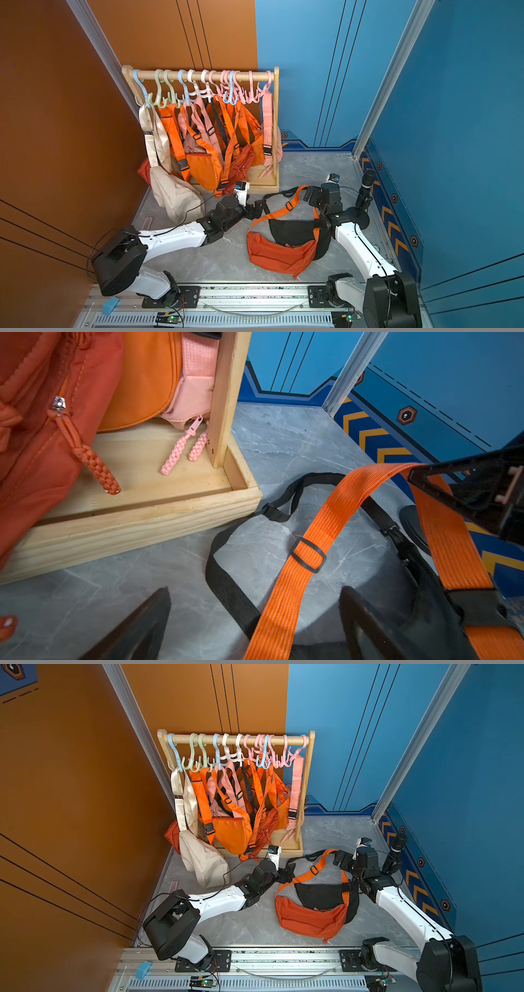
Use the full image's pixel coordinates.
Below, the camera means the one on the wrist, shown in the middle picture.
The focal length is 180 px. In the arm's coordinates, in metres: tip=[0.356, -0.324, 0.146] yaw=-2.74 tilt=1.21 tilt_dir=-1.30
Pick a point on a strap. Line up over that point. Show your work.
Strap: pixel (306, 553)
Spot straight below the gripper: (214, 630)
Error right in the image ≈ 0.109 m
Error up in the image ≈ 0.083 m
Image right, in the arm's axes = (cos(yaw), sin(yaw)) = (cos(-2.74), sin(-2.74)) = (-0.920, -0.391)
Image up, in the arm's axes = (-sin(yaw), cos(yaw)) = (0.391, -0.920)
Move = error right × image right + error up × image up = 0.109 × (-0.920, -0.391) + 0.083 × (0.391, -0.920) = (-0.068, -0.119) m
New position = tip + move = (0.356, -0.324) + (-0.068, -0.119) = (0.288, -0.443) m
Distance to move = √((-0.068)² + (-0.119)²) = 0.137 m
Lined up to begin with (within 0.02 m)? 0.137 ≥ 0.02, so no
